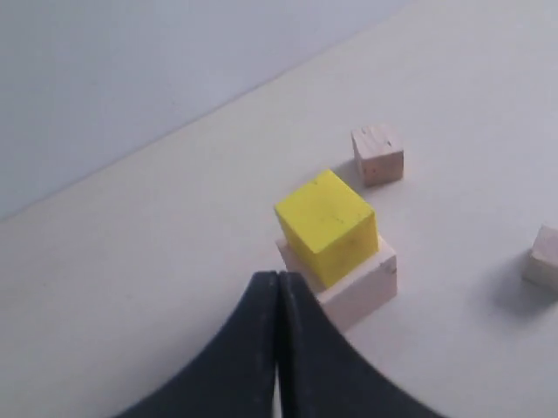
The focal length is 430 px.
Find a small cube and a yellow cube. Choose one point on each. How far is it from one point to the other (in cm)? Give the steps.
Small cube: pixel (377, 145), depth ≈ 49.5 cm
Yellow cube: pixel (328, 222), depth ≈ 33.7 cm
Difference across the image ≈ 10.7 cm
Depth difference = 49.5 - 33.7 = 15.8 cm
Distance = sqrt(difference across the image^2 + depth difference^2) = sqrt(10.7^2 + 15.8^2) = 19.1 cm
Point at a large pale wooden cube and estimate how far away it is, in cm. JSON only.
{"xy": [369, 286], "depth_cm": 38.7}
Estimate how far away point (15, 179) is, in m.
0.58
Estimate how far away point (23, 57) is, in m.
0.50
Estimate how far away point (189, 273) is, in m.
0.50
